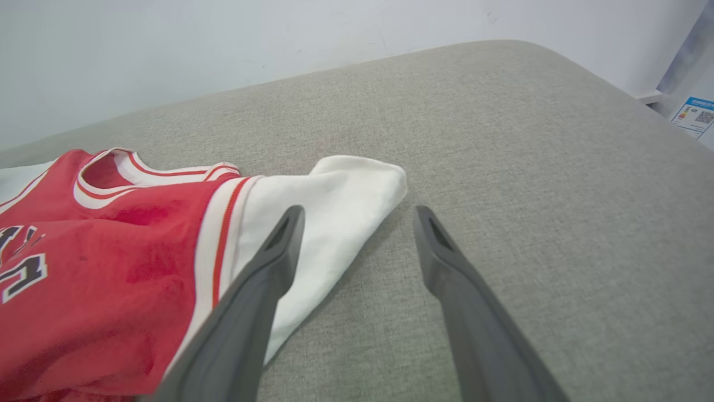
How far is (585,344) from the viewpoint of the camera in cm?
12.2

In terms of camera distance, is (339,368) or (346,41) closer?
(339,368)

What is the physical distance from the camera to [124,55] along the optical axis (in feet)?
1.53

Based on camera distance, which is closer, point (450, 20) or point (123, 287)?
point (123, 287)

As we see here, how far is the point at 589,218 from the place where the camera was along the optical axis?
0.537 feet

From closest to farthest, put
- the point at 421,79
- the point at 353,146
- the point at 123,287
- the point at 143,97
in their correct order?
1. the point at 123,287
2. the point at 353,146
3. the point at 421,79
4. the point at 143,97

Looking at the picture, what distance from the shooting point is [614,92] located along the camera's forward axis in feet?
0.83

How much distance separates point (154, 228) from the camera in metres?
0.14

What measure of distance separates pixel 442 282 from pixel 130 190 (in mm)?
204

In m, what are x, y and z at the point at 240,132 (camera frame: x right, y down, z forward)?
(-0.114, -0.065, 0.271)

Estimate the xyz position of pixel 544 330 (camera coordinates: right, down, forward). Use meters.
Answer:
(0.091, 0.064, 0.129)

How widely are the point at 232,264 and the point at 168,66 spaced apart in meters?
0.53

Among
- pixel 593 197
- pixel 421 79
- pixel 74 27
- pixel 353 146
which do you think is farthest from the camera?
pixel 74 27

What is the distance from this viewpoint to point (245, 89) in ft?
1.20

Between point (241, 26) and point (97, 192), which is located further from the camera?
point (241, 26)

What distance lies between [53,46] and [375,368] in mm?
705

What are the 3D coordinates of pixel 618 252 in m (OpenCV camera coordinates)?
(0.148, 0.031, 0.148)

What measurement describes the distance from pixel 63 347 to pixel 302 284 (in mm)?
103

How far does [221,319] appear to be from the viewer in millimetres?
63

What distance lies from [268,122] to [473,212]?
0.690 feet

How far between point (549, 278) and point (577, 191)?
0.235 feet

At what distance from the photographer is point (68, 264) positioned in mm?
129

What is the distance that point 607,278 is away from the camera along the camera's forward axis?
140 mm
